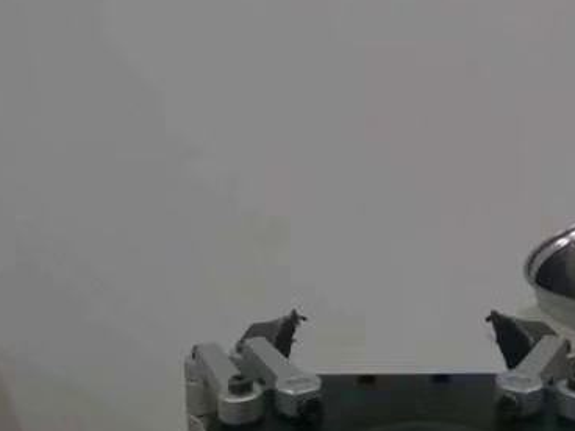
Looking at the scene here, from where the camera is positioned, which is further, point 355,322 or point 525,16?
point 355,322

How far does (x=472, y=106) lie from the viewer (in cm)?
57.4

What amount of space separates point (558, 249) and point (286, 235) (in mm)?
320

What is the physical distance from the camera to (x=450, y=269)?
2.014 ft

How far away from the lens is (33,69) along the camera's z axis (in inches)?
24.84

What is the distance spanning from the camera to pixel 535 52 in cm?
55.4

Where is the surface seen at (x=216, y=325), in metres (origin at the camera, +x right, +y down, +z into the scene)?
(-0.085, 0.136, 0.660)

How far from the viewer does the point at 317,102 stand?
0.596 metres

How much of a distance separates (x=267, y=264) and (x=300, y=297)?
0.057 metres

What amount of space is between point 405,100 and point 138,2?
0.321m

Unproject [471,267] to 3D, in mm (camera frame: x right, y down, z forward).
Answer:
(227, 65, 610)

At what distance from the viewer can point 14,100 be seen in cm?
64.0

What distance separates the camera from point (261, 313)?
650mm

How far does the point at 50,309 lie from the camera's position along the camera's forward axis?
681mm

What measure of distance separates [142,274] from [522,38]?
531 millimetres

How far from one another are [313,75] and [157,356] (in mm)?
396

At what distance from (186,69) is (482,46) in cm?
34.0

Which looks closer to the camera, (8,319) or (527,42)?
(527,42)

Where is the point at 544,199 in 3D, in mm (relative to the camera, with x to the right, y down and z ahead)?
(311, -20, 584)

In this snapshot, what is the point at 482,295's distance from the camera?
2.020ft

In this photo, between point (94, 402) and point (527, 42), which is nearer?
point (527, 42)
